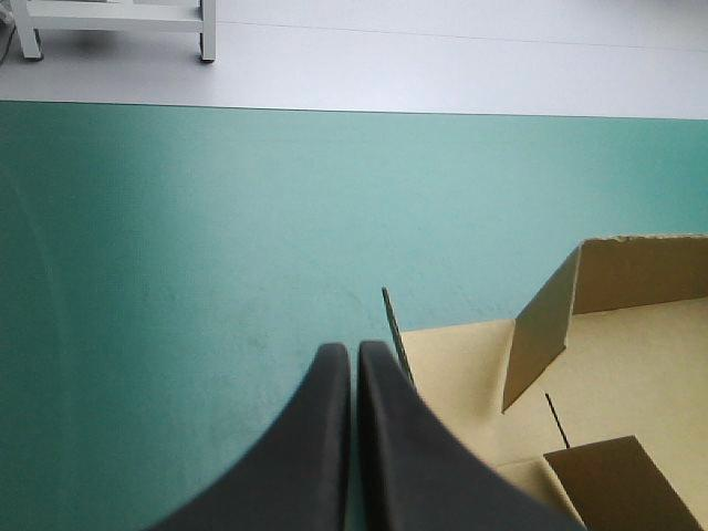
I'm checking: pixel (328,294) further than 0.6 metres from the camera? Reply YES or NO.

NO

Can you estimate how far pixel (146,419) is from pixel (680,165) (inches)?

Looks like 27.3 inches.

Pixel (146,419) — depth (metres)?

About 0.367 metres from the camera.

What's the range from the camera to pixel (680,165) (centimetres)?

Looks like 71.3 centimetres.

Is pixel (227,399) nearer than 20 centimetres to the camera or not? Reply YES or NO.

NO

